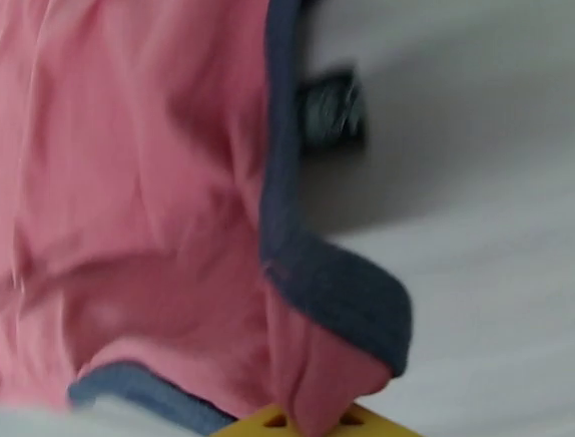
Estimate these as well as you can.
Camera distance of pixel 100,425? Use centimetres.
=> ~28.1cm.
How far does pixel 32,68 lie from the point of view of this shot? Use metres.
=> ~0.253m.
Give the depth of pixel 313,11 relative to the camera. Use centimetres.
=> ~18.1cm.
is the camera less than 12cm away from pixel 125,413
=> Nope.
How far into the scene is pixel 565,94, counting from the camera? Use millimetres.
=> ~145mm.
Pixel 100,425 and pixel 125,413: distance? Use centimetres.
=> ~4.4cm.
